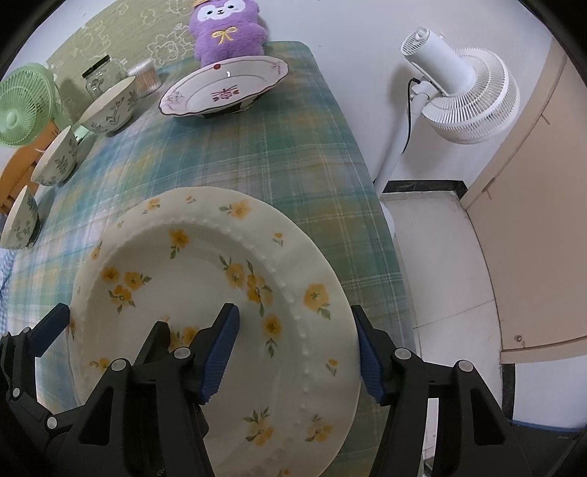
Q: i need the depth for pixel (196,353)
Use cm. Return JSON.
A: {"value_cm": 7.6}
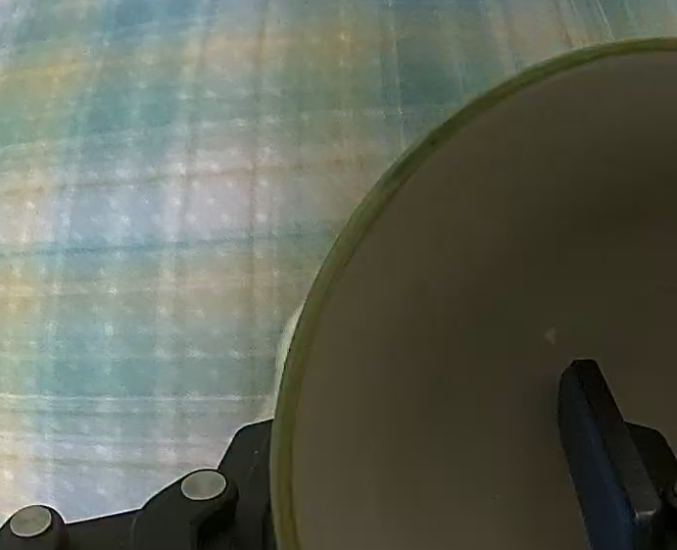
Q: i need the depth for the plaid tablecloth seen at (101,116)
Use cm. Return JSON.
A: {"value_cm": 28.9}
